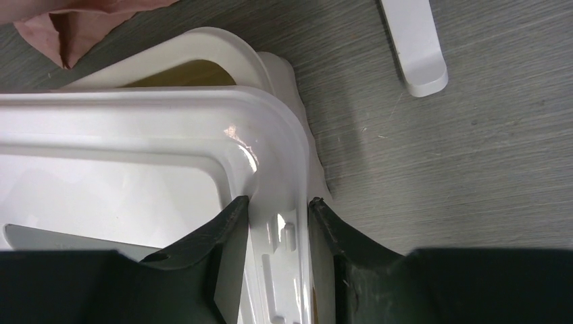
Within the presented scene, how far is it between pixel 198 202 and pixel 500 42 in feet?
0.80

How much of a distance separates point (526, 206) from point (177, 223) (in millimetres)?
299

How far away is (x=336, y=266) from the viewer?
6.4cm

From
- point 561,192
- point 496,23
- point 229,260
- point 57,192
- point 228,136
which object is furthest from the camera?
point 561,192

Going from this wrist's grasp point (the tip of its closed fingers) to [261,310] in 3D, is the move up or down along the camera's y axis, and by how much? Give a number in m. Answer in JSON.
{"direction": "down", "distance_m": 0.061}

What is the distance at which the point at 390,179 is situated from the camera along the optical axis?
0.29m

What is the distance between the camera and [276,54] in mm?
264

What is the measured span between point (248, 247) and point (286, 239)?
0.02 m

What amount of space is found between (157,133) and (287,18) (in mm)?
168

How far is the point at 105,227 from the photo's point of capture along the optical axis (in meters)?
0.18

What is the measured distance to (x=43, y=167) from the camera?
174mm

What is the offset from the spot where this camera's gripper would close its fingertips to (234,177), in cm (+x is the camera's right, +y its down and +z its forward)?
(-2.0, -1.2, -1.2)

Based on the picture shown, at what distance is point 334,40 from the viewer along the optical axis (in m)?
0.25

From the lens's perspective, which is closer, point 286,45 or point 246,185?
point 246,185

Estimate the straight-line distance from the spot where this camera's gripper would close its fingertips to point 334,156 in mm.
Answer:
157

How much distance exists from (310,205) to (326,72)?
16.9 centimetres

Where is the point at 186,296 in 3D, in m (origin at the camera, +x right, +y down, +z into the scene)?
(-0.018, 0.025, 0.054)

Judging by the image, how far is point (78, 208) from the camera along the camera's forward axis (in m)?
0.18

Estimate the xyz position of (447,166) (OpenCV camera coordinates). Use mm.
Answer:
(152, 1, 267)

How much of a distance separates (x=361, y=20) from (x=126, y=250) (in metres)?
0.24

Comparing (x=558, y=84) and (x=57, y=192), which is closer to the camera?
(x=57, y=192)

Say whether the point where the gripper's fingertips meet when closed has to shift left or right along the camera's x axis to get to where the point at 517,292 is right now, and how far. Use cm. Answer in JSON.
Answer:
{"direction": "right", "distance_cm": 2.8}

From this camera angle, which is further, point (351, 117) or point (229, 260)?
point (351, 117)

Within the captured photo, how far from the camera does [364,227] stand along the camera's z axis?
0.32 m

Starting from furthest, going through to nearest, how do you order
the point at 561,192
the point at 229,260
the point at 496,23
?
the point at 561,192
the point at 496,23
the point at 229,260

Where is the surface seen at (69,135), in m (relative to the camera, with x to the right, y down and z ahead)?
(-0.118, -0.017, 0.160)

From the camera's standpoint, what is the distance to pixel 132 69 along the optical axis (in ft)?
0.48
